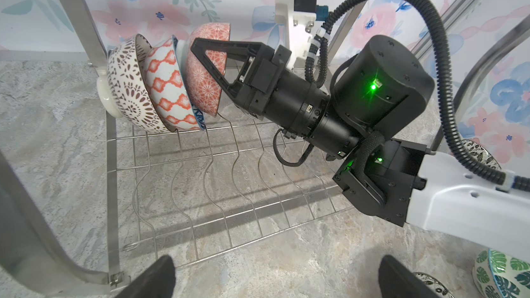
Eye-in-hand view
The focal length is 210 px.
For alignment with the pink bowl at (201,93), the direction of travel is left.
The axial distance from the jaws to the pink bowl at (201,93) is 18.9 cm.
